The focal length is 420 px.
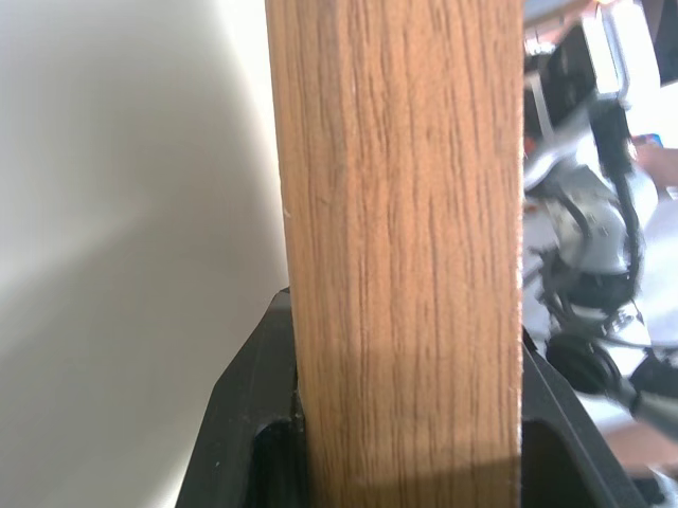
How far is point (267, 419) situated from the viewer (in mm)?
57

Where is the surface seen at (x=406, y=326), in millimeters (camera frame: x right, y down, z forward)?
(8, 9, 52)

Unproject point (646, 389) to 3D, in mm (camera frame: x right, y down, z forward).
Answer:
(223, 98, 299)

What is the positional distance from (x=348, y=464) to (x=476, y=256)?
0.105ft

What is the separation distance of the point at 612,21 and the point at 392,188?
177 millimetres

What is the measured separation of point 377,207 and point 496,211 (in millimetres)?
15

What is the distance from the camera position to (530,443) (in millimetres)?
62

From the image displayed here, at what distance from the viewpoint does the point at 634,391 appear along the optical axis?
30.4cm

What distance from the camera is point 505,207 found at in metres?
0.052

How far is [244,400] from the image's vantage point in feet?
0.200

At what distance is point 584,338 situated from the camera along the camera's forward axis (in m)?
0.322

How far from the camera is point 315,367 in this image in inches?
2.17

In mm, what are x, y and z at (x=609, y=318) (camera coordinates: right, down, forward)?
(202, 47, 310)

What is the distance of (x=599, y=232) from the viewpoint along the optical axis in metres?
0.268

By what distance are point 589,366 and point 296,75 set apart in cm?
35.2

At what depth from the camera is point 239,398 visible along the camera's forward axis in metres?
0.062

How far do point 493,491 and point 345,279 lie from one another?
0.035 m
